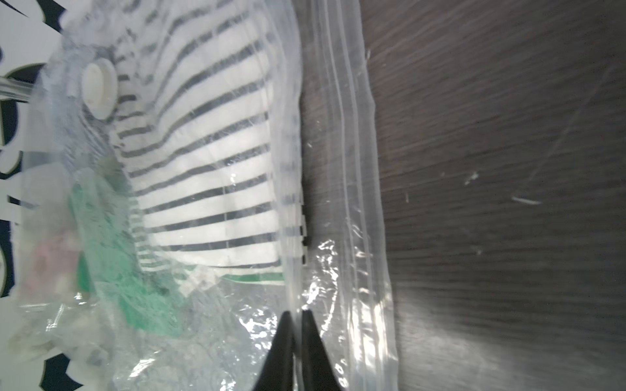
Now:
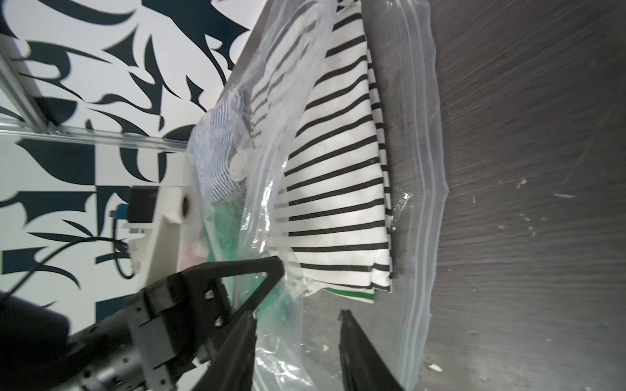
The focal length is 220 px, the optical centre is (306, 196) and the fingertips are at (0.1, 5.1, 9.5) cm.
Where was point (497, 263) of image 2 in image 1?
[427, 288]
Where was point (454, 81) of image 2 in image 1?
[394, 13]
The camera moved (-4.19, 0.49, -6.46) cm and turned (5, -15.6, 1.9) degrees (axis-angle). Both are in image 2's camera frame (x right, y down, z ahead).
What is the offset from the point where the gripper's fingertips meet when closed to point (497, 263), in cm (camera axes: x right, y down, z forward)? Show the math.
Same point in image 1: (427, 288)
Lens distortion: small
Without the rotation = (427, 288) rotated by (-5, 15.6, -1.9) degrees = (536, 330)
Parallax in y = 330 - 263 = 67 px
Pixels from centre = 330 - 196 = 134 px
Depth = (focal length * move down - pixels from centre * move ahead) / parallax = (220 * 0.49 - 134 * (-6.46)) / 67 = (107.8 - (-865.64)) / 67 = 973.44 / 67 = 14.5 cm
Right of the camera: about 12.7 cm
Down from the camera: about 4.2 cm
Offset = (right, down, depth) - fingertips = (12.7, 4.2, 14.5) - (0.1, 5.1, 9.5) = (12.6, -0.9, 5.0) cm
Between the fingers? no
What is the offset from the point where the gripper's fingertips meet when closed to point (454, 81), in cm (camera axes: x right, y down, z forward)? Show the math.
Same point in image 1: (394, 13)
Lens distortion: small
Without the rotation = (394, 13) rotated by (-5, 15.6, -1.9) degrees = (457, 15)
Parallax in y = 15 - 81 = -66 px
Pixels from centre = 15 - 196 = -181 px
Depth = (focal length * move down - pixels from centre * move ahead) / parallax = (220 * 0.49 - (-181) * (-6.46)) / (-66) = (107.8 - 1169.26) / (-66) = -1061.46 / (-66) = 16.1 cm
Right of the camera: about 10.9 cm
Down from the camera: about -7.8 cm
Offset = (right, down, depth) - fingertips = (10.9, -7.8, 16.1) - (0.1, 5.1, 9.5) = (10.8, -12.9, 6.6) cm
Between the fingers? no
